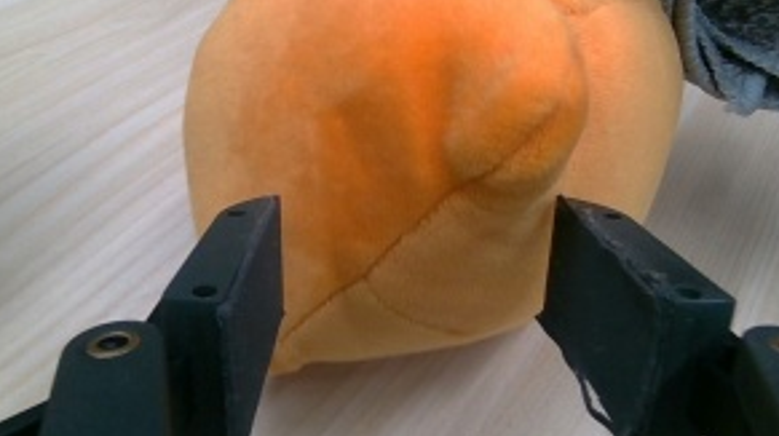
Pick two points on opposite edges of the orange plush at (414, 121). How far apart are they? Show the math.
True span ≈ 12.2 cm
Edges: (188, 156), (680, 82)
Span in pixels = √((680 − 188)² + (156 − 82)²) = 498 px
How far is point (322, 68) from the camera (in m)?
0.124
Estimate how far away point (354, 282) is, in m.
0.132
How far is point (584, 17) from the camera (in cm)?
12.2
